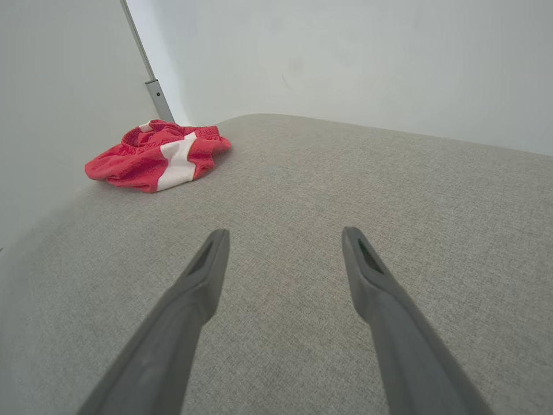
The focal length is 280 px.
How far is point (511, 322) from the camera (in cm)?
14.2
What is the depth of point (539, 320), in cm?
14.0
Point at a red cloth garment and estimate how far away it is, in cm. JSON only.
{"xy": [161, 157], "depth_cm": 31.8}
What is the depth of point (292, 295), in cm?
18.0
